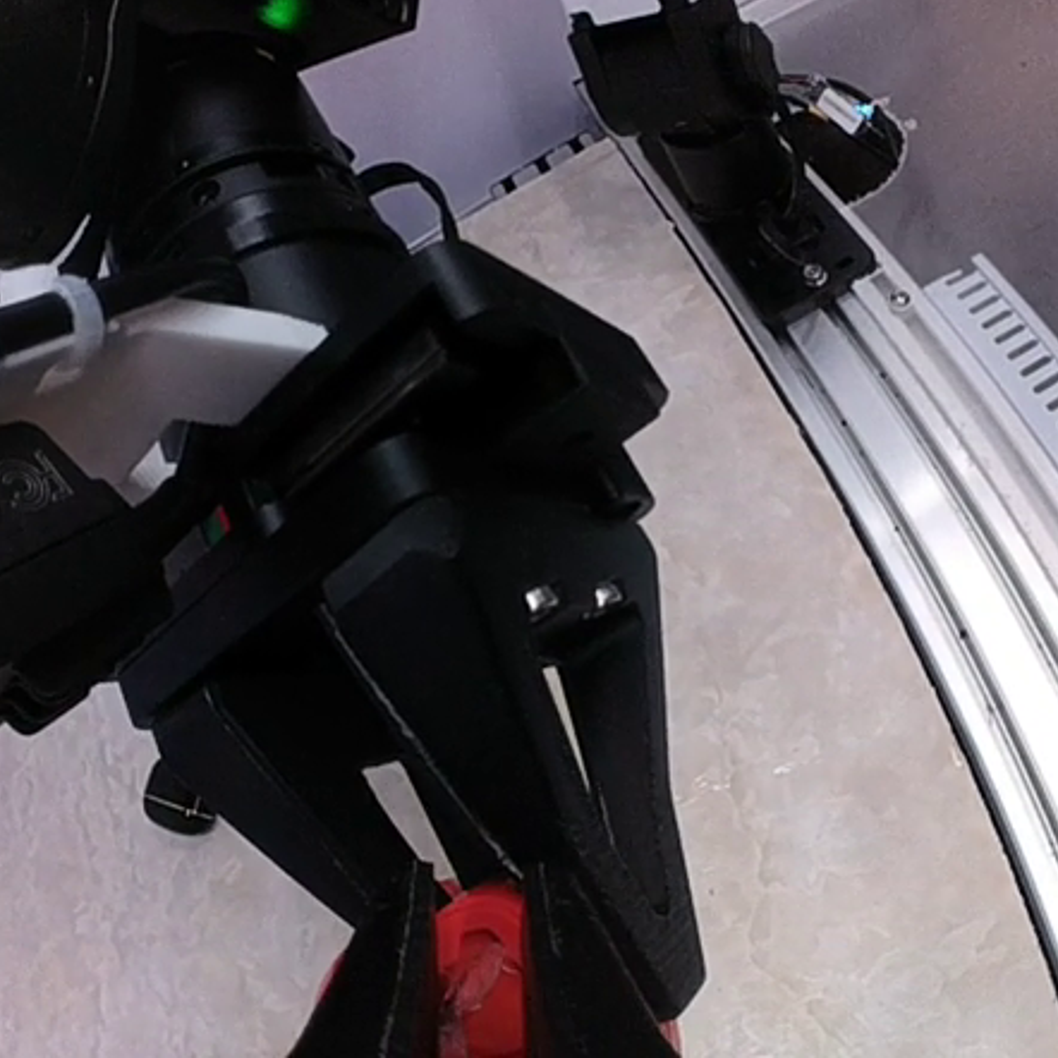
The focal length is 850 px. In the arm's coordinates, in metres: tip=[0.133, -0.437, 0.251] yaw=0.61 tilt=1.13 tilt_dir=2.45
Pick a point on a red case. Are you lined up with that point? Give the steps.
Red case: pixel (491, 963)
Where the gripper would land, going straight down: (493, 905)
Gap right in the picture ~ 0.001 m
Gap up in the picture ~ -0.008 m
Picture right, in the arm's axes = (cos(yaw), sin(yaw)) = (cos(0.61), sin(0.61)) = (0.820, 0.573)
Picture up, in the arm's axes = (-sin(yaw), cos(yaw)) = (-0.573, 0.820)
Move = gap right * picture right + gap up * picture up = 0.001 * (0.820, 0.573) + (-0.008) * (-0.573, 0.820) = (0.005, -0.006) m
Goal = tip + move = (0.133, -0.437) + (0.005, -0.006) = (0.138, -0.443) m
Distance to move = sqrt(0.005**2 + (-0.006)**2) = 0.008 m
Lined up (within 0.02 m)? 0.008 < 0.02, so yes
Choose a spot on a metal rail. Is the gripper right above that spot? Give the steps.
Metal rail: pixel (992, 508)
Where the gripper would land, going straight down: (493, 905)
Gap right in the picture ~ 0.112 m
Gap up in the picture ~ 0.148 m
Picture right, in the arm's axes = (cos(yaw), sin(yaw)) = (cos(0.61), sin(0.61)) = (0.820, 0.573)
Picture up, in the arm's axes = (-sin(yaw), cos(yaw)) = (-0.573, 0.820)
Move = gap right * picture right + gap up * picture up = 0.112 * (0.820, 0.573) + 0.148 * (-0.573, 0.820) = (0.007, 0.186) m
Goal = tip + move = (0.133, -0.437) + (0.007, 0.186) = (0.140, -0.251) m
Distance to move = sqrt(0.007**2 + 0.186**2) = 0.186 m
Lined up (within 0.02 m)? 0.186 >= 0.02, so no
